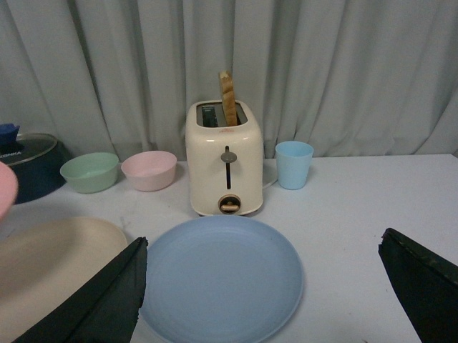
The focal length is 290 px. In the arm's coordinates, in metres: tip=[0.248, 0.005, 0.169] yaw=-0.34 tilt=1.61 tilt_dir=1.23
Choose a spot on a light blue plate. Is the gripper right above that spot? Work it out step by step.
Light blue plate: pixel (225, 274)
Where the gripper would land: below the image
Offset right in the image ≈ -0.021 m
Offset up in the image ≈ 0.219 m
Image right, in the arm's axes = (cos(yaw), sin(yaw)) = (cos(-0.34), sin(-0.34)) = (0.943, -0.333)
Image up, in the arm's axes = (-sin(yaw), cos(yaw)) = (0.333, 0.943)
Move = offset right × image right + offset up × image up = -0.021 × (0.943, -0.333) + 0.219 × (0.333, 0.943) = (0.053, 0.214) m
New position = tip + move = (0.248, 0.005) + (0.053, 0.214) = (0.301, 0.219) m
Distance to move = √(0.053² + 0.214²) = 0.220 m
Lined up (within 0.02 m)? 0.220 ≥ 0.02, so no
